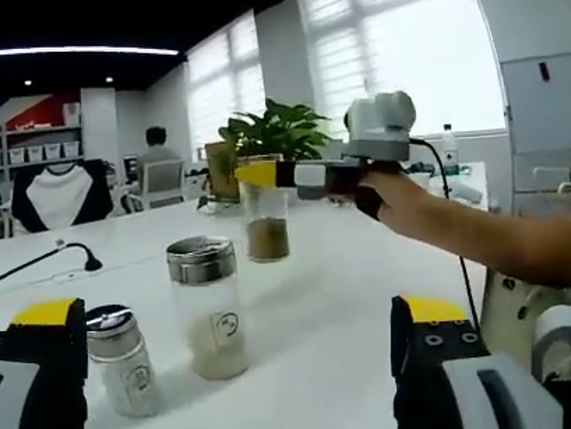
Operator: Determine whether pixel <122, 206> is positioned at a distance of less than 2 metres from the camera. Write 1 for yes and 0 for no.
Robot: 0
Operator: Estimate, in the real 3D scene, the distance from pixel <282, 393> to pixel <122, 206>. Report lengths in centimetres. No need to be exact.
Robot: My estimate is 302 centimetres.
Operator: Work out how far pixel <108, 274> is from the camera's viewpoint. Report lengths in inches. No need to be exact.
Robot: Pixel <108, 274> sits about 18 inches away.
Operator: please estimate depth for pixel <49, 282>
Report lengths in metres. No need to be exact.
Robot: That's 0.40 metres.
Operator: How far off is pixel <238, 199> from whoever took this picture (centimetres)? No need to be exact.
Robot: 113 centimetres.
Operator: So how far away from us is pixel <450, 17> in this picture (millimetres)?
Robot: 1597 millimetres, roughly.
